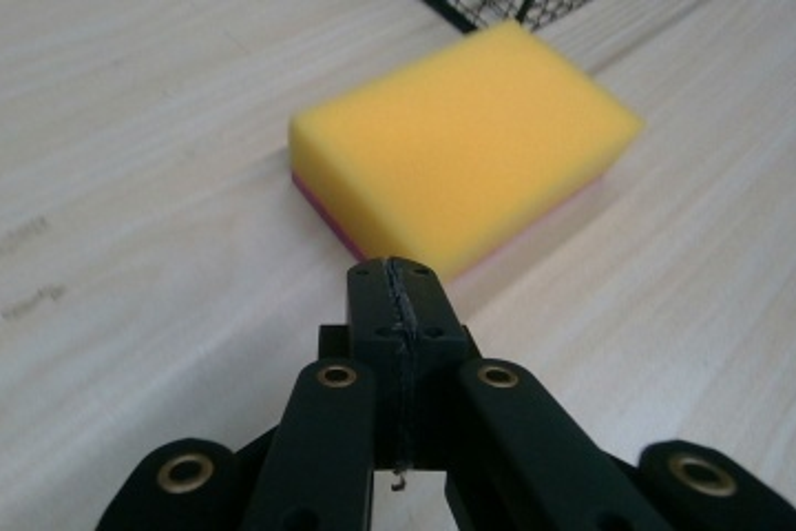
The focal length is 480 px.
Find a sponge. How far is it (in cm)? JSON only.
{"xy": [436, 158], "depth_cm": 15.2}
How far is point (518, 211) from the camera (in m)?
0.149
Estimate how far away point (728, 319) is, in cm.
17.0
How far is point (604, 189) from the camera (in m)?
0.192
